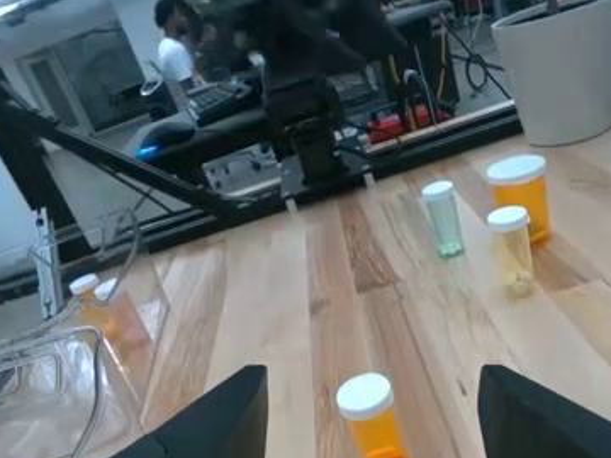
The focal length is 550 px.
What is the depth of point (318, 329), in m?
0.511
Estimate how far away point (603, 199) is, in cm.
56.3
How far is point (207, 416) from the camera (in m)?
0.080
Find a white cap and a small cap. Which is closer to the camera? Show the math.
White cap: at (364, 399), depth ≈ 27.8 cm
Small cap: at (506, 217), depth ≈ 43.8 cm
Compare the depths: 27.8 < 43.8
Answer: white cap
